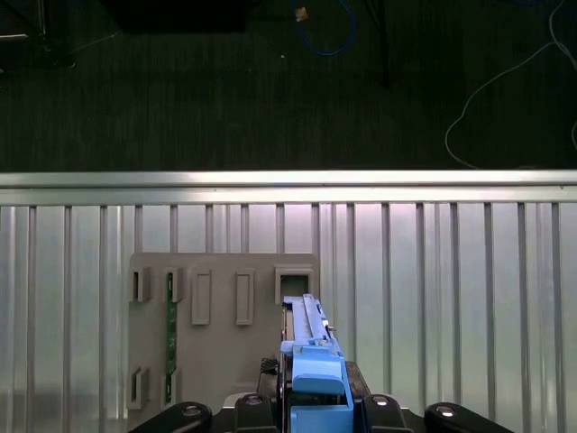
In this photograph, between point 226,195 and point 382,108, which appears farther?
point 382,108

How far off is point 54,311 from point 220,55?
3.547 feet

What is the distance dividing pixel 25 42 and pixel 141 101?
1.480 ft

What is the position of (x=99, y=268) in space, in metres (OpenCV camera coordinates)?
(-0.211, 0.053, 0.394)

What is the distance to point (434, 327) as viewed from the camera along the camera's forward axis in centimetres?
40.1

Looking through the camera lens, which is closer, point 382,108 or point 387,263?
point 387,263

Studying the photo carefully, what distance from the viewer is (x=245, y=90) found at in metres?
1.234

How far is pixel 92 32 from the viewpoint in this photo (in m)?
1.229

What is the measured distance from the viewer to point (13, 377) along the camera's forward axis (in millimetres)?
390

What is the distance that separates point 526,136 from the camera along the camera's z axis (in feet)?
4.123

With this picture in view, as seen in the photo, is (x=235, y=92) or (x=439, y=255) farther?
(x=235, y=92)

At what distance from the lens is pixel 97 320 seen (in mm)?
393

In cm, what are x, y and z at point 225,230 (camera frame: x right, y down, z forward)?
(-7.0, 1.1, 39.8)

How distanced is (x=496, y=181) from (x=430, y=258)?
116mm

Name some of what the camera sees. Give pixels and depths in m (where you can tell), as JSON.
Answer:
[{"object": "grey fixture plate", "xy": [217, 362], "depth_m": 0.383}, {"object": "disk", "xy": [315, 356]}]

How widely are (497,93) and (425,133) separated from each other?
30.4 cm

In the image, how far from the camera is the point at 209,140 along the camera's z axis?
122.9 centimetres

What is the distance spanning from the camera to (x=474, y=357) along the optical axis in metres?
0.401
